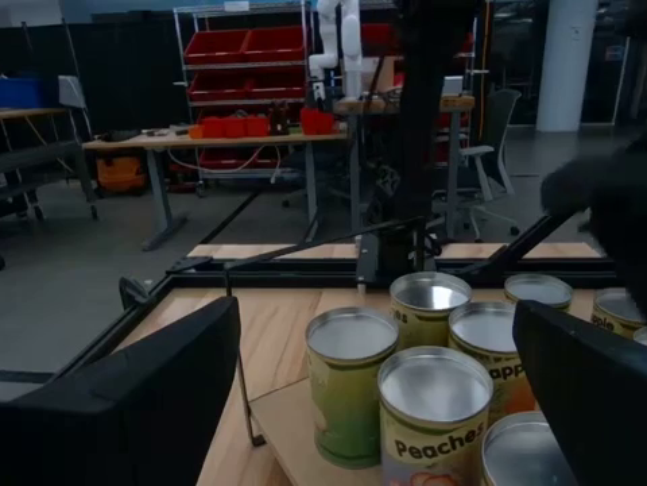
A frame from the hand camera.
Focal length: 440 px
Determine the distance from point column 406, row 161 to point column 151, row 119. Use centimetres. Best guess: 457.5 centimetres.
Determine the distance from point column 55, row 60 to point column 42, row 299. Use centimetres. Best guess: 306.6 centimetres.
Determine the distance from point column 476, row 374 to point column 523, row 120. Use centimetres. Best guess: 545.1 centimetres.
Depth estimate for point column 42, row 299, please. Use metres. About 2.748 metres from the camera.
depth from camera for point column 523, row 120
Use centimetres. Close to 498.4 centimetres.
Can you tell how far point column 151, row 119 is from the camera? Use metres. Approximately 4.579 metres.
